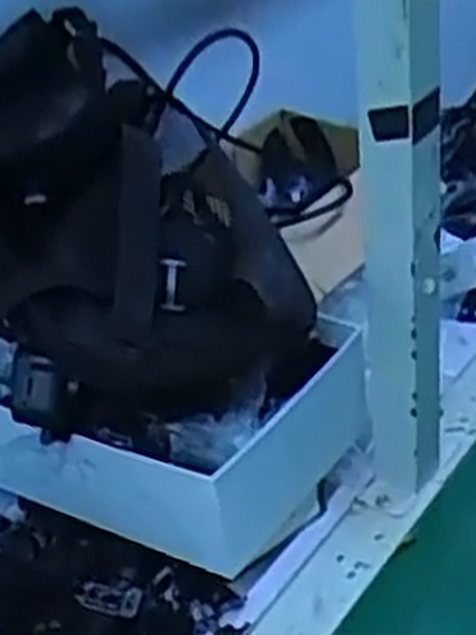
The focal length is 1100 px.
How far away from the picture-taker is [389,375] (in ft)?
2.60

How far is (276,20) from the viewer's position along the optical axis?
893 millimetres

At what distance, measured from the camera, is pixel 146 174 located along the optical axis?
2.420 ft

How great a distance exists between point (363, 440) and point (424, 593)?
0.14 metres

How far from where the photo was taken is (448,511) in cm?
82.8

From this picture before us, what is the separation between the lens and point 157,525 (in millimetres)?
720

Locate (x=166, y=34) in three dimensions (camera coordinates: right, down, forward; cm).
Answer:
(-5.9, -24.1, 100.3)

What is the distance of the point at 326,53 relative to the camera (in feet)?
2.94

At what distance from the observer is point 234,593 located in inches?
29.58

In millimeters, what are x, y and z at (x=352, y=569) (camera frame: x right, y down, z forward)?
(80, 177, 763)

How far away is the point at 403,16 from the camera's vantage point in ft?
2.05

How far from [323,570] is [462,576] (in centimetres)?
11.0

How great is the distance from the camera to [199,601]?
74.7 cm

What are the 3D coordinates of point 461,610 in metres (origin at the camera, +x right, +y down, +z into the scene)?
(0.160, 0.211, 0.769)

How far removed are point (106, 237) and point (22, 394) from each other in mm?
107
